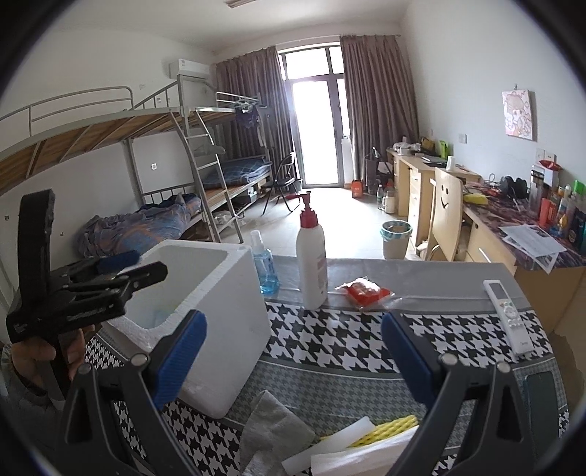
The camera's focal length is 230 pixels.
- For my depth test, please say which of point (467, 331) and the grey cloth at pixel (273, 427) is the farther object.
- point (467, 331)
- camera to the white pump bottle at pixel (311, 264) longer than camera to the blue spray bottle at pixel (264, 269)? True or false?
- false
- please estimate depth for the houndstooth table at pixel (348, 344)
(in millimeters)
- around 307 millimeters
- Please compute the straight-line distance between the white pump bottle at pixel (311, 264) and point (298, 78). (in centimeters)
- around 400.0 centimeters
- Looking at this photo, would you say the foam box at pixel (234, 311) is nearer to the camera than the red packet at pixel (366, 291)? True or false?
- true
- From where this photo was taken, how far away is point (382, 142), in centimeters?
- around 306.9 centimeters
